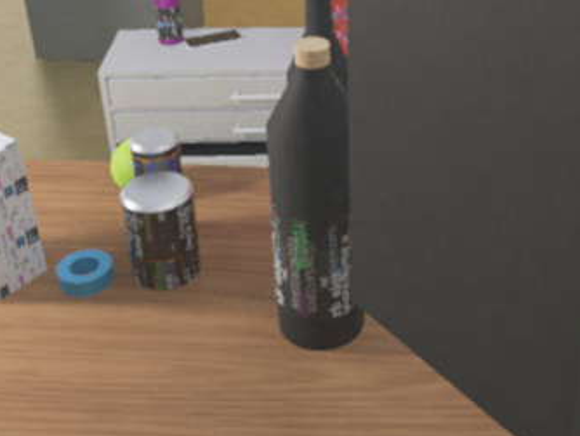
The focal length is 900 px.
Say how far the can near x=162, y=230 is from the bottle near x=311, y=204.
206 millimeters
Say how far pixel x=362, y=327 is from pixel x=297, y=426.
137 millimeters
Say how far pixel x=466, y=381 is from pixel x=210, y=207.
516 millimeters
